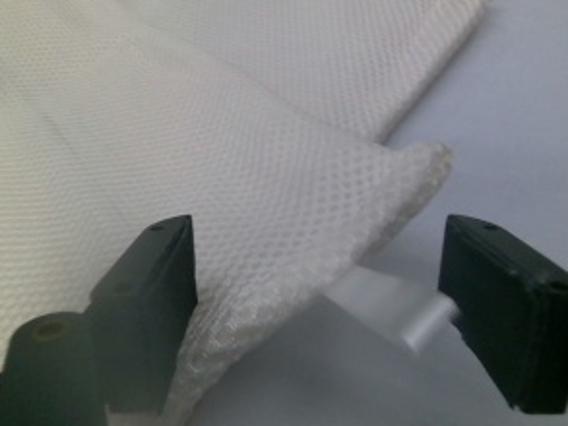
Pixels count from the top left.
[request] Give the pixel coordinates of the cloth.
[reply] (326, 208)
